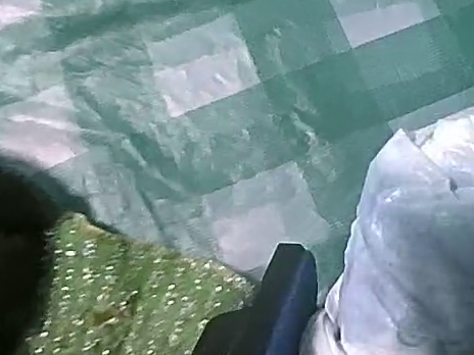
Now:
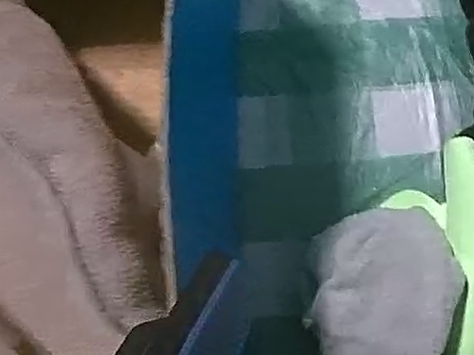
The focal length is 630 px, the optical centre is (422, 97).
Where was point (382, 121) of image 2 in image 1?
out of view
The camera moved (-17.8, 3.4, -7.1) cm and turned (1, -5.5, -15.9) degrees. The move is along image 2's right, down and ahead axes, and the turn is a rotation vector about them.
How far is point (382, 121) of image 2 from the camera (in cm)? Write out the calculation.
Same point in image 1: out of view, so can't triangulate
Estimated depth ≈ 25.8 cm
